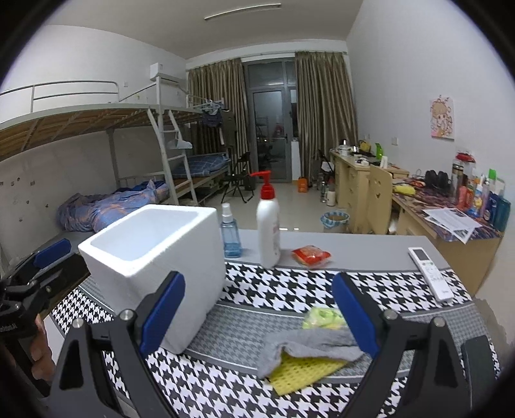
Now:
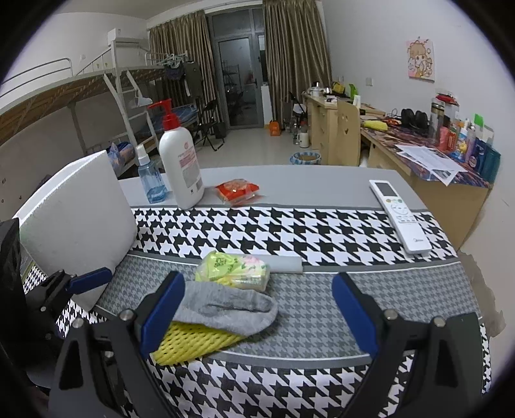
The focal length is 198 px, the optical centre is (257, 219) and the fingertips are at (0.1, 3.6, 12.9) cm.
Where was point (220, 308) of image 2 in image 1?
[327, 346]
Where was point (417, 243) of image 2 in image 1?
[444, 294]
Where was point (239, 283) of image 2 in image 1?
[341, 327]
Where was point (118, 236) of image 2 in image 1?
[213, 288]
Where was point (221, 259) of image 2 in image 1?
[322, 312]
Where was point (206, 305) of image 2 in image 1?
[319, 345]
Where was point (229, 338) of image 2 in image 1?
[337, 365]
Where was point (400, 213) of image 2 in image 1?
[432, 273]
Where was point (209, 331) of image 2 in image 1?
[322, 362]
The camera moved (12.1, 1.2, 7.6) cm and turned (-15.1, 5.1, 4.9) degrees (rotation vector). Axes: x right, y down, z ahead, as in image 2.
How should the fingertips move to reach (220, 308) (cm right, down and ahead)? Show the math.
In image 1: (327, 346)
Lens distortion: too large to triangulate
Estimated depth ≈ 17.5 cm
Right of the camera ≈ -3.7 cm
Down from the camera ≈ 8.6 cm
From the fingertips = (right, down, depth) − fingertips = (-3.7, 8.6, 17.5) − (0.1, 3.6, 12.9) = (-3.8, 5.0, 4.6) cm
If I closed now, would that point be between the fingertips? no
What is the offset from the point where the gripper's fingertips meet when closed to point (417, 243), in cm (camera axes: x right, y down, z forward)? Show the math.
In image 1: (444, 294)
Lens distortion: too large to triangulate
Estimated depth ≈ 20.9 cm
Right of the camera ≈ 22.4 cm
Down from the camera ≈ 3.4 cm
From the fingertips = (right, down, depth) − fingertips = (22.4, 3.4, 20.9) − (0.1, 3.6, 12.9) = (22.3, -0.2, 8.0) cm
If I closed now, would that point be between the fingertips? no
